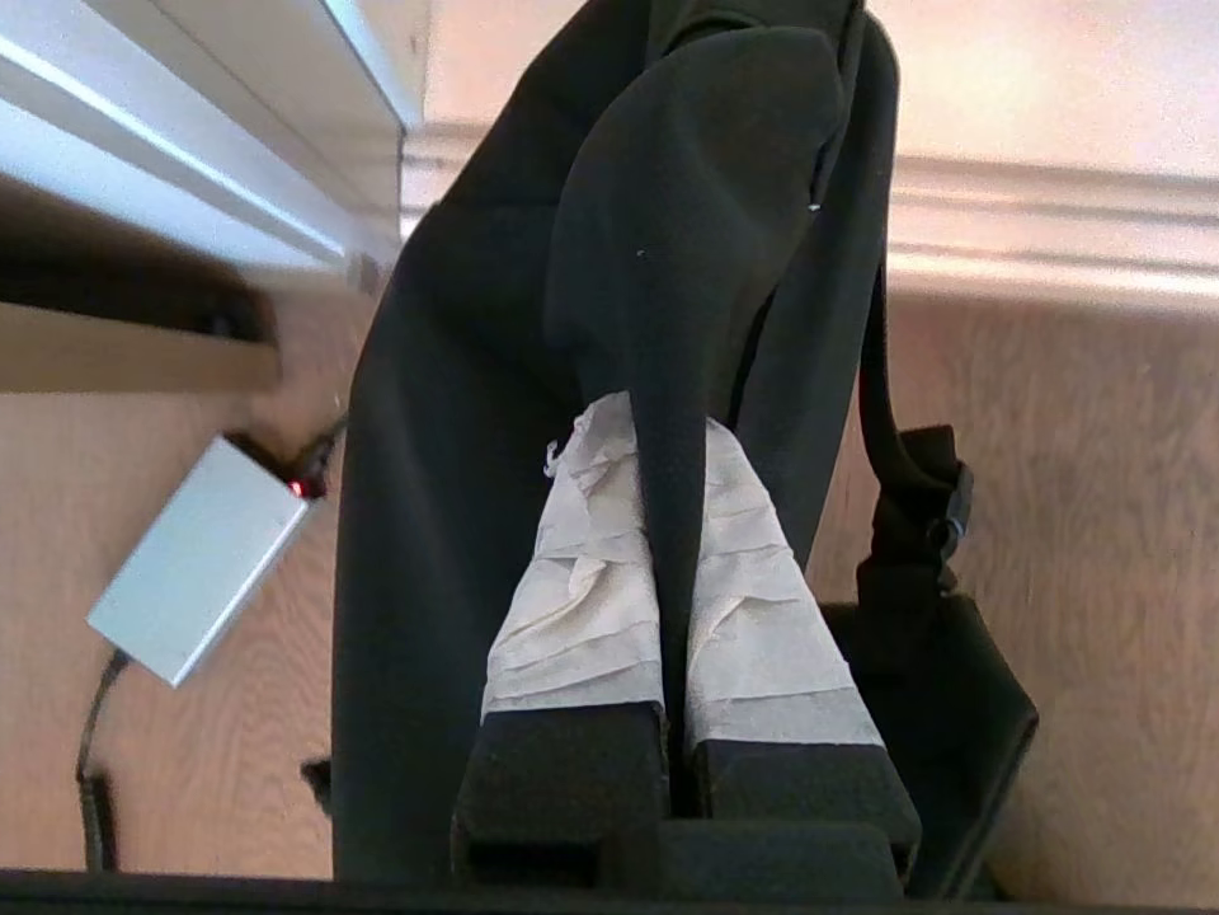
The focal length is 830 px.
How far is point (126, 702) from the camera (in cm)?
78.3
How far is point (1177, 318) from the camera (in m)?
0.762
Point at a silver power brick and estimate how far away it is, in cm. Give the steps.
Location: (193, 559)
Edge pixels: (130, 658), (267, 469)
Size in pixels = sqrt((267 - 130)**2 + (658 - 469)**2) = 233 px
Real size ~ 21.1 cm
Depth = focal length * real size / size in pixels = 830 * 21.1 / 233 = 75.2 cm
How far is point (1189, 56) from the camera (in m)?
0.669
